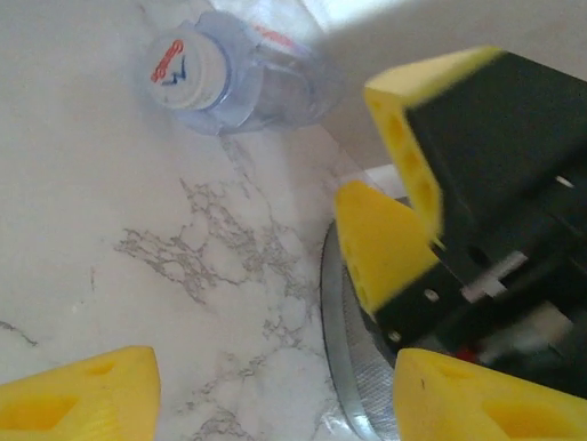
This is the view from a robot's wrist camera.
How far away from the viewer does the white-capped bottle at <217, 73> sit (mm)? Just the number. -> 180
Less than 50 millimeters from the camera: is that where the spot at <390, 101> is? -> no
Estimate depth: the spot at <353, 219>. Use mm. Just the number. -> 217
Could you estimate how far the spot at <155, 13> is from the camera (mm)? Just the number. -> 225
